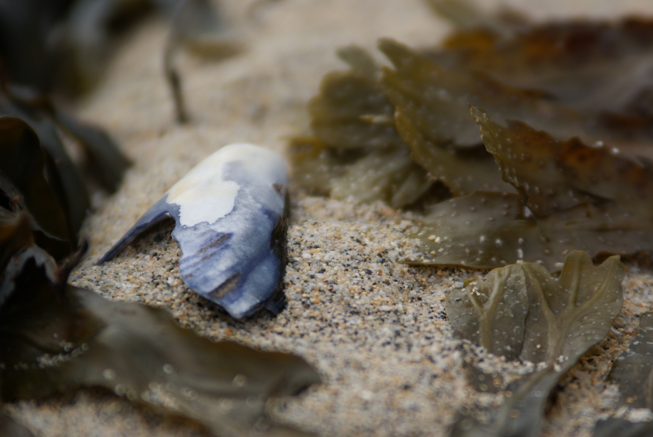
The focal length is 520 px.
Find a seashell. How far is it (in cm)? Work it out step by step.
Location: (228, 228)
Opposite edges: (223, 148), (235, 317)
Apparent size = sqrt((235 - 223)^2 + (317 - 148)^2) = 169 px
Real size: about 3.5 cm
Depth = focal length * real size / apparent size = 520 * 3.5 / 169 = 10.8 cm
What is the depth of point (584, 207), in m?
0.12
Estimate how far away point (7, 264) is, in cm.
9.5
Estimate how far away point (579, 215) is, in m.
0.12
